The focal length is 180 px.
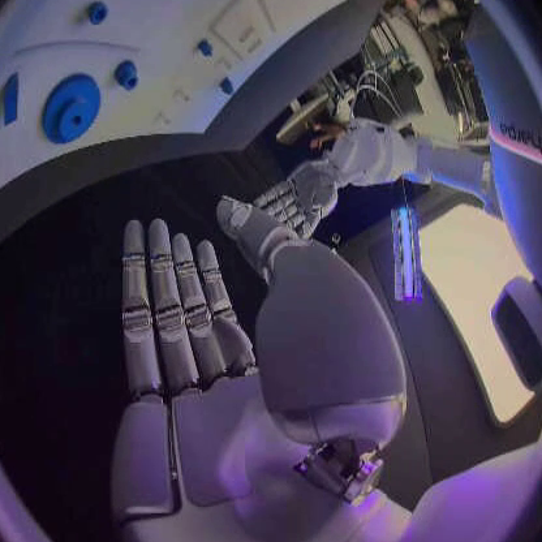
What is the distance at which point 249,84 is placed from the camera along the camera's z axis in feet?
0.899

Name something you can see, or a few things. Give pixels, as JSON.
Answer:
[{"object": "board", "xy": [214, 38]}]

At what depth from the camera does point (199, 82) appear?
18.1 centimetres

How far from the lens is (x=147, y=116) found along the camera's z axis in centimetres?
15.9

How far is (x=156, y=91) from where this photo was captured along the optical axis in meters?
0.139
